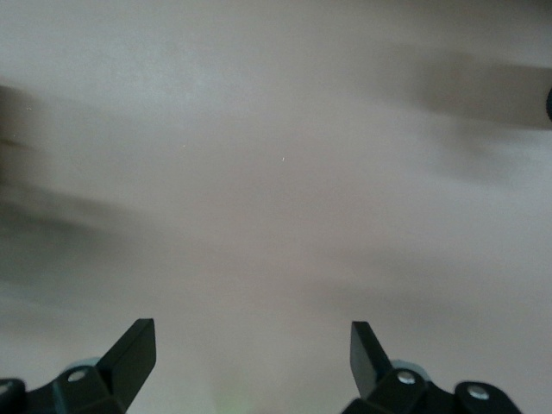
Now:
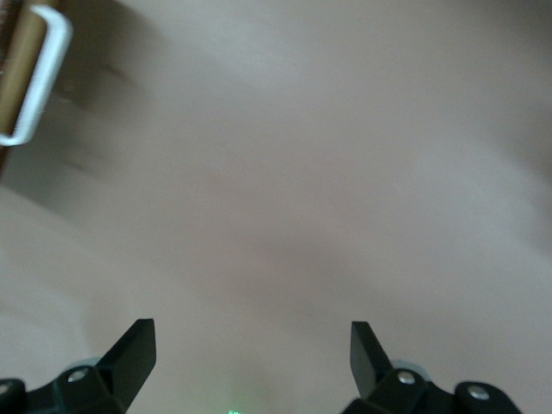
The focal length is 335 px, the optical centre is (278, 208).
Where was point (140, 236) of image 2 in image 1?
[81, 280]
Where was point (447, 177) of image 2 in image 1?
[325, 137]
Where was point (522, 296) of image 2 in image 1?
[441, 223]
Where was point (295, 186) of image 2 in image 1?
[195, 191]
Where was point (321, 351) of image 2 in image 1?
[276, 335]
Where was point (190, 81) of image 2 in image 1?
[74, 132]
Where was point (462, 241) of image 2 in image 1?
[364, 190]
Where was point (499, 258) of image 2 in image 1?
[405, 195]
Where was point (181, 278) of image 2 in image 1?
[129, 305]
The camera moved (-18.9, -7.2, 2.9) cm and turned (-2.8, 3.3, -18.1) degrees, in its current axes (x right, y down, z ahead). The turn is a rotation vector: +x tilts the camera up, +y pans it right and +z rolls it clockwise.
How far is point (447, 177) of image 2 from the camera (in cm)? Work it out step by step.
In image 1: (325, 137)
Lens distortion: small
Without the rotation = (325, 137) rotated by (2.8, -3.3, 18.1) degrees = (328, 136)
Parallax in x = 328 − 447 = -119 px
Pixels from centre = 328 − 278 = 50 px
Depth = (focal length × move right − pixels from centre × move ahead) / parallax = (335 × (-18.9) − 50 × 2.9) / (-119) = (-6331.5 − 145) / (-119) = -6476.5 / (-119) = 54.4 cm
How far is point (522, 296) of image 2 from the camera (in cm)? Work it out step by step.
In image 1: (441, 223)
Lens distortion: small
Without the rotation = (441, 223) rotated by (2.8, -3.3, 18.1) degrees = (408, 252)
Parallax in x = 408 − 522 = -114 px
Pixels from centre = 408 − 278 = 130 px
Depth = (focal length × move right − pixels from centre × move ahead) / parallax = (335 × (-18.9) − 130 × 2.9) / (-114) = (-6331.5 − 377) / (-114) = -6708.5 / (-114) = 58.8 cm
